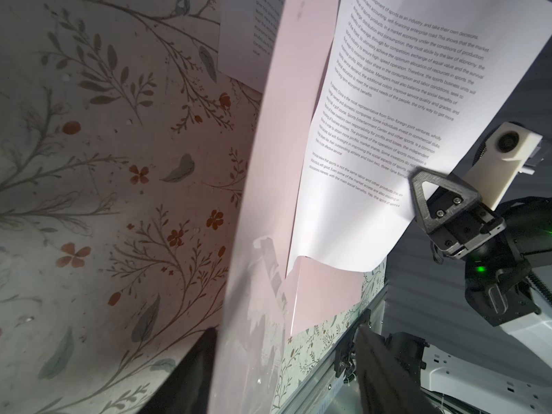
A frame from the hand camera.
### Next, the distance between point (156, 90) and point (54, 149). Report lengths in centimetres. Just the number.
6.4

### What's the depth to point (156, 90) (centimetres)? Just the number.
15.5

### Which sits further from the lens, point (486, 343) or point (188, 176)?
point (486, 343)

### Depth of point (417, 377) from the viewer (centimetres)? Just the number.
43.1

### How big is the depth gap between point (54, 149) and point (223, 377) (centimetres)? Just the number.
2.8

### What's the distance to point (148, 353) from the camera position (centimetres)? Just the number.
17.5

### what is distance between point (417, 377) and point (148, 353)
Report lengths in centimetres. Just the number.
49.0

